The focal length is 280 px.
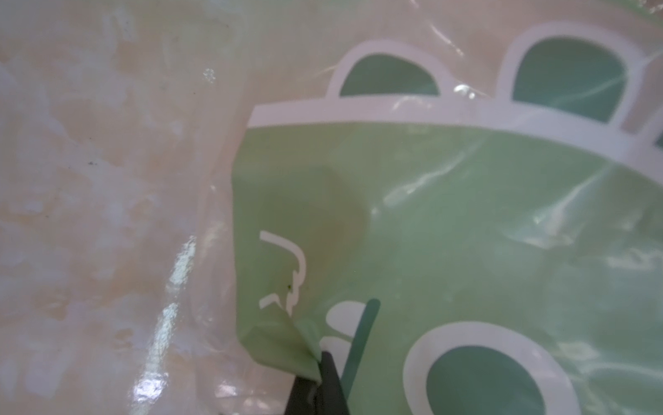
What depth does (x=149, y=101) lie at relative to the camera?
120 millimetres

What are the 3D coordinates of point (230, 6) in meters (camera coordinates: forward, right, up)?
(0.130, -0.048, 0.089)

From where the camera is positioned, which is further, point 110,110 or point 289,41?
point 289,41

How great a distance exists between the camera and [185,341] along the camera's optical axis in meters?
0.122

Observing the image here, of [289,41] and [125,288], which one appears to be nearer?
[125,288]

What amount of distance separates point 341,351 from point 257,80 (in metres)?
0.128

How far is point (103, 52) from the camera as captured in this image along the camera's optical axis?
116 mm

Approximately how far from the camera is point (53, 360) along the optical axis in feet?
0.356

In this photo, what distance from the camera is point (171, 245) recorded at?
0.397ft

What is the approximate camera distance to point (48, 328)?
4.27 inches

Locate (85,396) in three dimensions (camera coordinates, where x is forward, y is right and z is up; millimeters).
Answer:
(111, -103, -74)

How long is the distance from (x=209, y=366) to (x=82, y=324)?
5.5cm

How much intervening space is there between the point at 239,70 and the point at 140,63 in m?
0.042

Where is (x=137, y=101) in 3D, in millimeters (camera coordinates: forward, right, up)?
(119, -86, 44)

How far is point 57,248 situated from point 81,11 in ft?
0.312

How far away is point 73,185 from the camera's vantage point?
112 millimetres

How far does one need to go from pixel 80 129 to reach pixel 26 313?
0.241 feet

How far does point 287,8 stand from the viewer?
13.7 cm

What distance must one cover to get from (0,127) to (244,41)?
105mm

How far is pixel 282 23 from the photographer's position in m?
0.136
